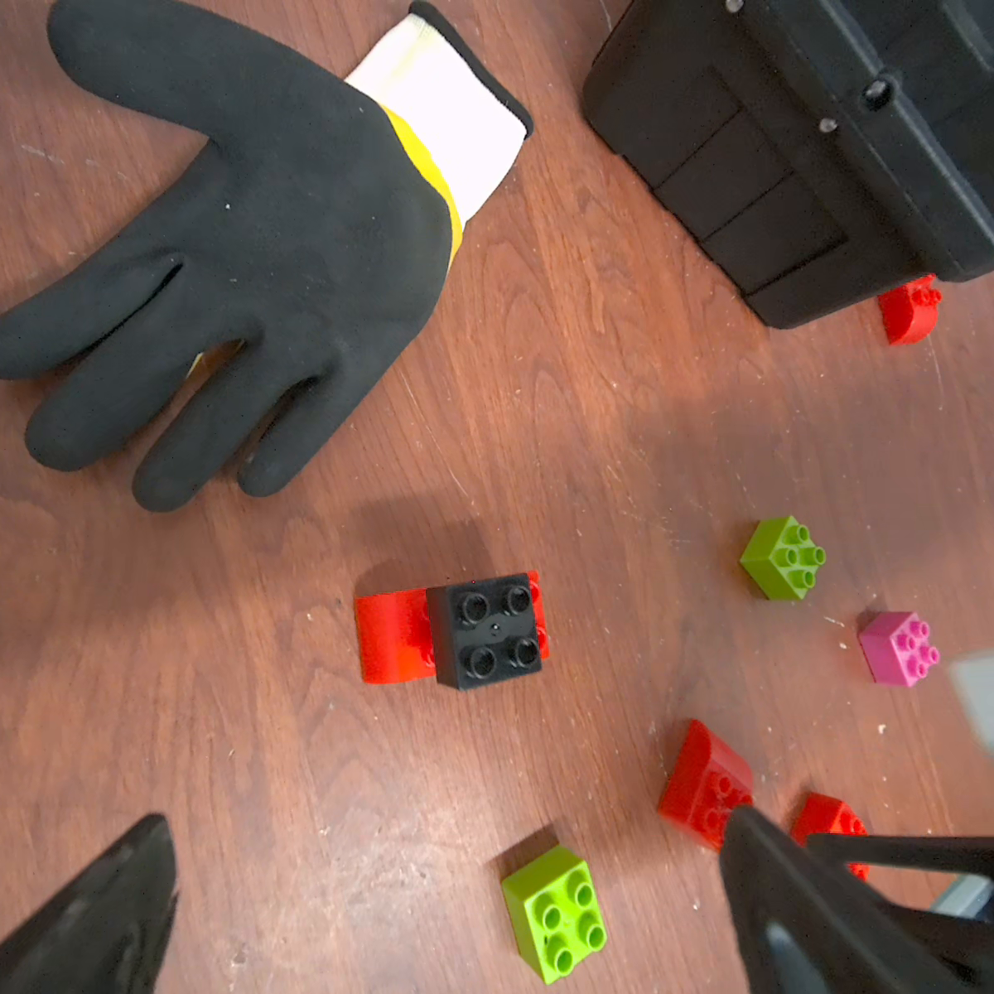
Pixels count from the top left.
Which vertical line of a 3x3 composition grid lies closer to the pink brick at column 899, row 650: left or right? Right.
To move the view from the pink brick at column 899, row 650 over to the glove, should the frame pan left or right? Left.
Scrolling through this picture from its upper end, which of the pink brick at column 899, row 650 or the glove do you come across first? The glove.
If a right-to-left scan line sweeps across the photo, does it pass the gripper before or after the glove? Before.
